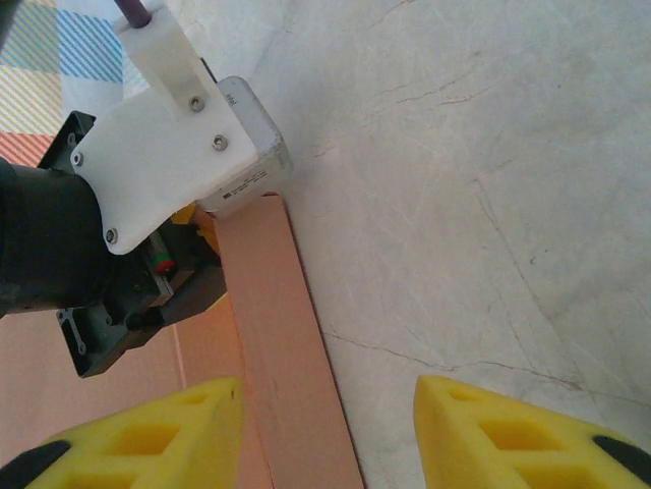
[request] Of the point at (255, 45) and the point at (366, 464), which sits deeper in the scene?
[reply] The point at (255, 45).
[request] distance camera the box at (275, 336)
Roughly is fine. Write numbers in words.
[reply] Seventeen centimetres.
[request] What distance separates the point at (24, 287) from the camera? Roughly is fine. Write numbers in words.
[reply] Thirteen centimetres.
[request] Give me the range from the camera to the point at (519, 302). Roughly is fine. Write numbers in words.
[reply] Eleven centimetres.
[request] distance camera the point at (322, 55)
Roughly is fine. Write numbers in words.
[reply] Seventeen centimetres.
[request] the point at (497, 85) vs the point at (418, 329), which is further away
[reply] The point at (418, 329).
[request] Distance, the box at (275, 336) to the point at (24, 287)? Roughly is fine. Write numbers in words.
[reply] Nine centimetres.
